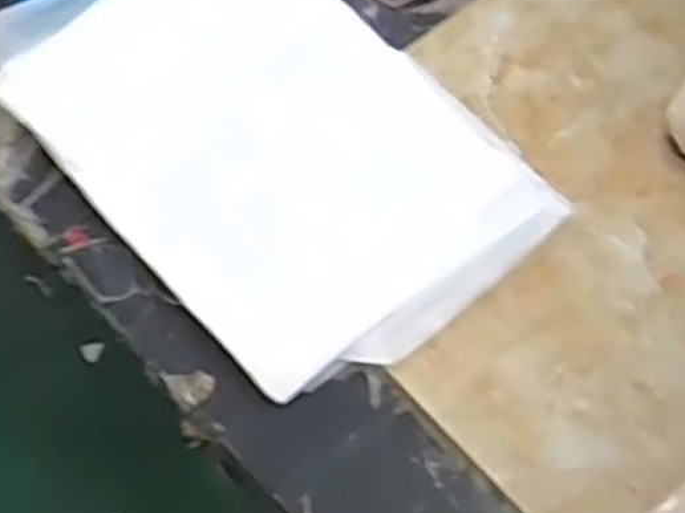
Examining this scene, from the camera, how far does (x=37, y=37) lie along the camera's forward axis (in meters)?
0.665

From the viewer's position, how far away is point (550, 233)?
59.5 centimetres

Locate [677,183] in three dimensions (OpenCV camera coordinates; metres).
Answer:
(0.202, -0.044, 0.610)

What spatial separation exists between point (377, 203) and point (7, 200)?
0.234m

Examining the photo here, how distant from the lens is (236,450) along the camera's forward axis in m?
0.563

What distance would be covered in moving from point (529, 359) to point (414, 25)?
0.256 metres

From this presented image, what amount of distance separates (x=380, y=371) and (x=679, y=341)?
0.539 ft

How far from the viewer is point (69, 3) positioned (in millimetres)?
670

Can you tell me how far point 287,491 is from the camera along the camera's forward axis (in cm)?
55.2

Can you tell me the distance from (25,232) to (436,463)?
0.290 meters

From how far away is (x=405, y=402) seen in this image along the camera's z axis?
562mm

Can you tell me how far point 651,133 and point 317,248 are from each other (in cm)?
21.4

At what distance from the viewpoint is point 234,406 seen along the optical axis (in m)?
0.572

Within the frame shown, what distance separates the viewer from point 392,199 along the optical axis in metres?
0.625

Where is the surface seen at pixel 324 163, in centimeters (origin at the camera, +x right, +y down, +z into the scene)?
(-1.1, -5.9, 64.1)

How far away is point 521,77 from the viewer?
0.656 m

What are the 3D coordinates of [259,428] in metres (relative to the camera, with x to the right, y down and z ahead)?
(-0.045, 0.095, 0.568)
